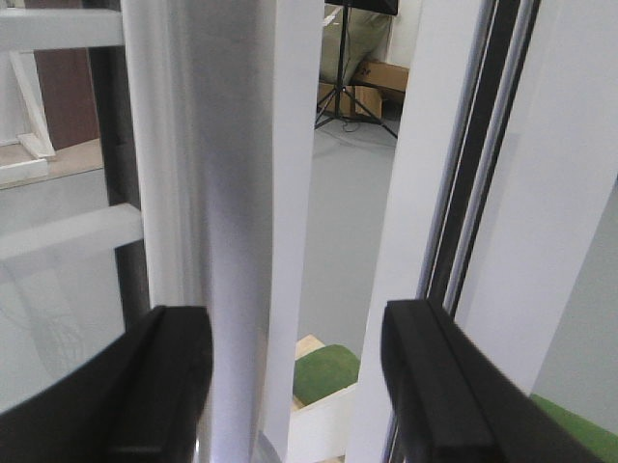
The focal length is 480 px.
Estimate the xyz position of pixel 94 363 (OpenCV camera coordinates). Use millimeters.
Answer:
(-36, 27, 85)

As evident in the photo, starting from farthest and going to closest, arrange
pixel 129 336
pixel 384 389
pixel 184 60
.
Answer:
pixel 384 389
pixel 184 60
pixel 129 336

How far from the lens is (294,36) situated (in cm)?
20.7

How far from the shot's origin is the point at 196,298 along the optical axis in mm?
224

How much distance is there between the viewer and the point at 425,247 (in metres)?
0.414

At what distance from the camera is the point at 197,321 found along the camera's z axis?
10.1 cm

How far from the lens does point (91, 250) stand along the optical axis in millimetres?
193

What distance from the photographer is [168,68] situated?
7.14 inches

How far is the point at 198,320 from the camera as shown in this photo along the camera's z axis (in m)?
0.101

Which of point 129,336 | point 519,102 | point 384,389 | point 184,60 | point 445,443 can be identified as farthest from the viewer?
point 384,389

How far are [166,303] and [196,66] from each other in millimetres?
115

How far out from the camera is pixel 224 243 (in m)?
0.218

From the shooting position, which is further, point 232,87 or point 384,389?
point 384,389

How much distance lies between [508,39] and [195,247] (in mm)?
246

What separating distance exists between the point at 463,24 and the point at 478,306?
28.8 cm

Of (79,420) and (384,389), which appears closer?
(79,420)

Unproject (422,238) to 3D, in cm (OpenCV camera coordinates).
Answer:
(10.7, 2.5, 41.4)

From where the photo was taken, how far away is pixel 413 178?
1.324 feet

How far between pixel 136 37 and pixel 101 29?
15 mm

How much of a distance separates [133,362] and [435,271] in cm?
35.8

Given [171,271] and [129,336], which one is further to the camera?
[171,271]

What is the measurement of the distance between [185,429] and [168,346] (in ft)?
0.051

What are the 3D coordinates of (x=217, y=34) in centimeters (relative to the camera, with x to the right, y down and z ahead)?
(-3.0, -6.4, 17.6)
